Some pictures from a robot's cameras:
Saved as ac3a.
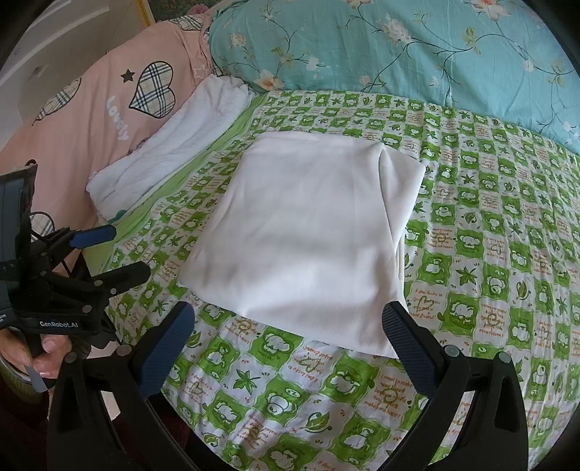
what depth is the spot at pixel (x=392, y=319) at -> 0.099 m
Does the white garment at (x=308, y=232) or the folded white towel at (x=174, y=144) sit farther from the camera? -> the folded white towel
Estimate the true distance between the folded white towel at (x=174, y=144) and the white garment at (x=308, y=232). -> 0.573 m
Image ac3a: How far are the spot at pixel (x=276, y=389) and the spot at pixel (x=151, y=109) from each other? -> 0.777 m
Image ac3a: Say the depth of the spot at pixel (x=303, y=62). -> 0.472 m
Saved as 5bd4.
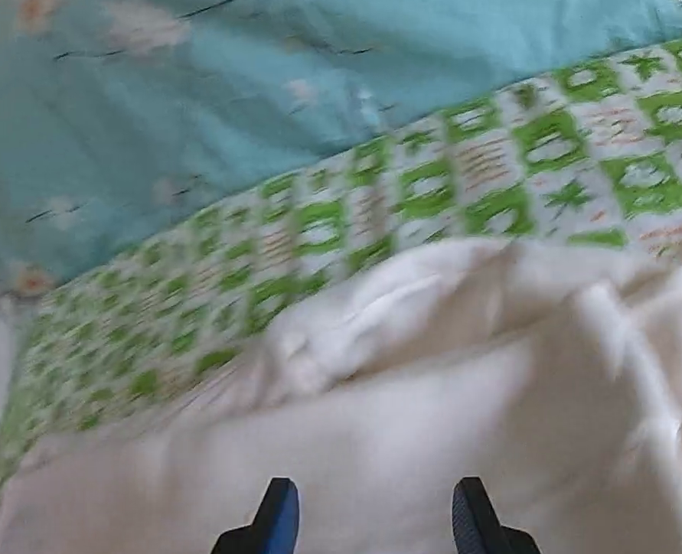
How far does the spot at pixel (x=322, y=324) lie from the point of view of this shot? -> 0.227 m
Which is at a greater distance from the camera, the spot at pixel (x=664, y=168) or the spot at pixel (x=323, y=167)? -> the spot at pixel (x=323, y=167)
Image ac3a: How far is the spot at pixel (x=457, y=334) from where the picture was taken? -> 0.151 m
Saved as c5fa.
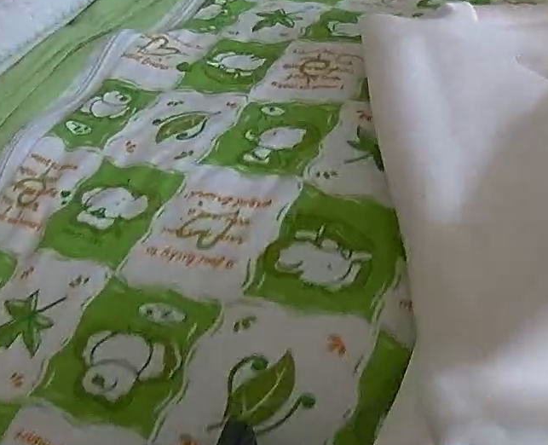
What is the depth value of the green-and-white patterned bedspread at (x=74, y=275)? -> 0.165 m
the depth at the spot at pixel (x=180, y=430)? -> 0.128 m
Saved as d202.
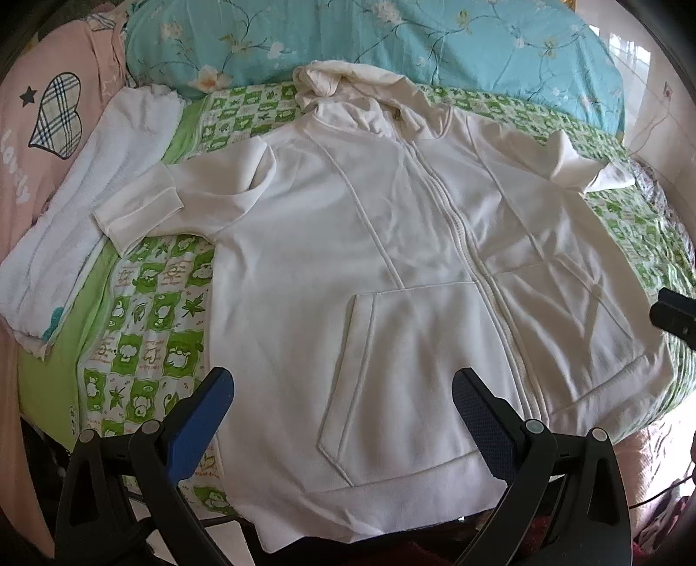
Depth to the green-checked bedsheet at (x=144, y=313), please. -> 0.242 m
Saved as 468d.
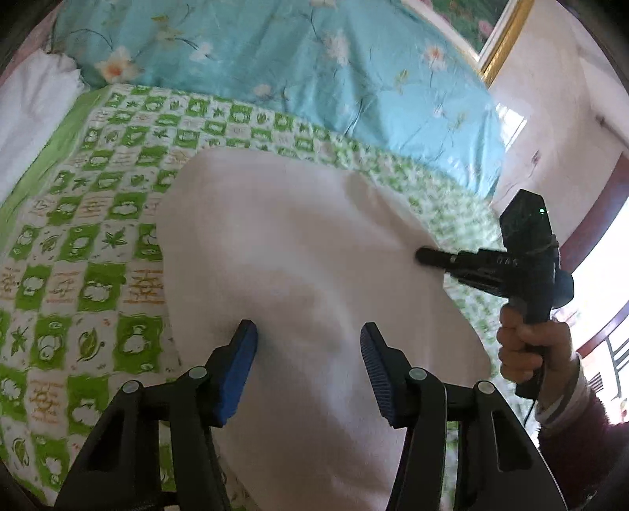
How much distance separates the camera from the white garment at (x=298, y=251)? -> 0.179 m
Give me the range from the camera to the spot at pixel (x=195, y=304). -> 0.134 m
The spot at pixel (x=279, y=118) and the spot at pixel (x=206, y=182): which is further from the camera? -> the spot at pixel (x=279, y=118)
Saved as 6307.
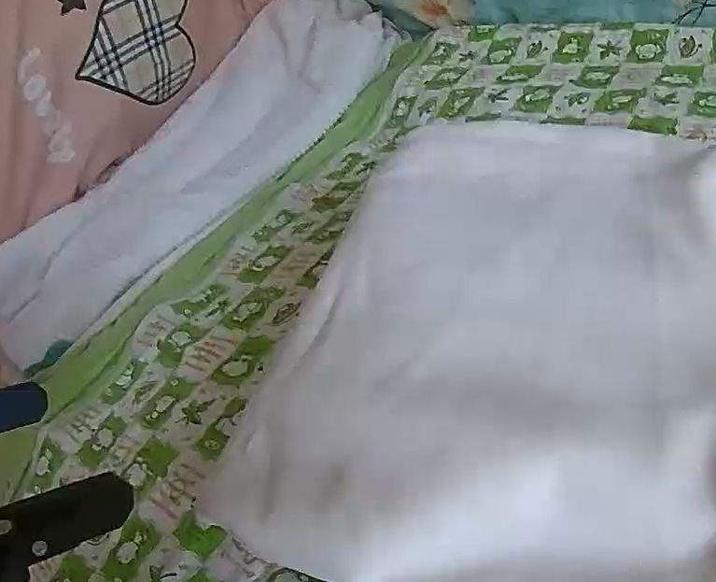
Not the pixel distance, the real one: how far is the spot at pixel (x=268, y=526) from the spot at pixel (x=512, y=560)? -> 0.094 m
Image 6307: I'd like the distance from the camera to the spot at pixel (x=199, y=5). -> 0.735 m
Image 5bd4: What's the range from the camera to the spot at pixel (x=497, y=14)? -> 0.282 m
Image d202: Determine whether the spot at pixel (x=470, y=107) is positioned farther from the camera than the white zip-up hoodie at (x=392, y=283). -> yes
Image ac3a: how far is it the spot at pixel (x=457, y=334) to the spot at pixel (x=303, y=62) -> 0.673 m
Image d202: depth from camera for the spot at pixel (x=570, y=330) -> 0.197 m
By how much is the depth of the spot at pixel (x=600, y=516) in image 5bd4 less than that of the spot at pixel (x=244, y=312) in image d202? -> 0.099 m
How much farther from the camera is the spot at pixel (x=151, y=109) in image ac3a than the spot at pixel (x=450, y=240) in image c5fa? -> 0.378 m
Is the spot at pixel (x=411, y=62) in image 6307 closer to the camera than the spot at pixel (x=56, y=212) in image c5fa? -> no
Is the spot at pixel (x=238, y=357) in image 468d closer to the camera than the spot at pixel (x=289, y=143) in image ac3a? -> yes
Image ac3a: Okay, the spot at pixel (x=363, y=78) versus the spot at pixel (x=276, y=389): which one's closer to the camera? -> the spot at pixel (x=276, y=389)
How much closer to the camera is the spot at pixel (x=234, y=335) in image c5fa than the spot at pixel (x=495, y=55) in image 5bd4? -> 0.151 m
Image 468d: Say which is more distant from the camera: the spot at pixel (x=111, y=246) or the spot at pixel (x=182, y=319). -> the spot at pixel (x=111, y=246)
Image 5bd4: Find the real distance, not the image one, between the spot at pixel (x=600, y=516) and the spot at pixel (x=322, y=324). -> 0.150 m
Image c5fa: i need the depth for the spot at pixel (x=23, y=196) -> 0.195 m
